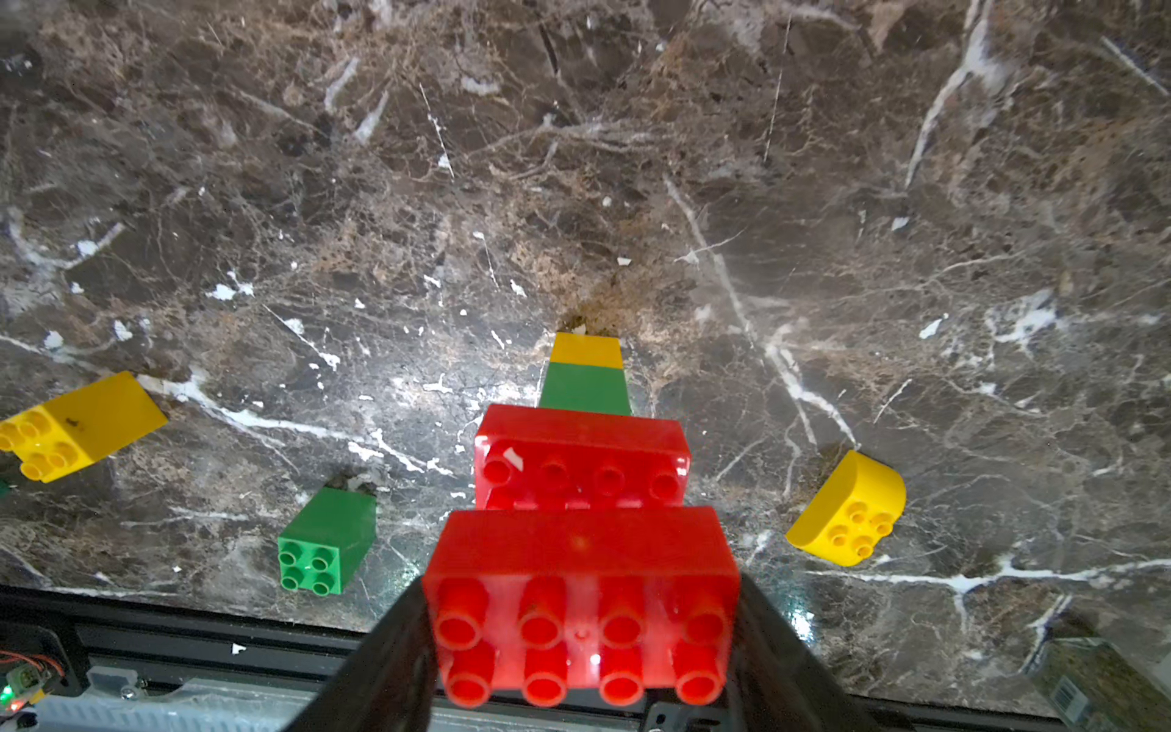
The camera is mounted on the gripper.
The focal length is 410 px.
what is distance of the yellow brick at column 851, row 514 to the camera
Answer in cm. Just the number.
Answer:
21.5
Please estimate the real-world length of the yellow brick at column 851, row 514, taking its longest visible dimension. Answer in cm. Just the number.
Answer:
5.9
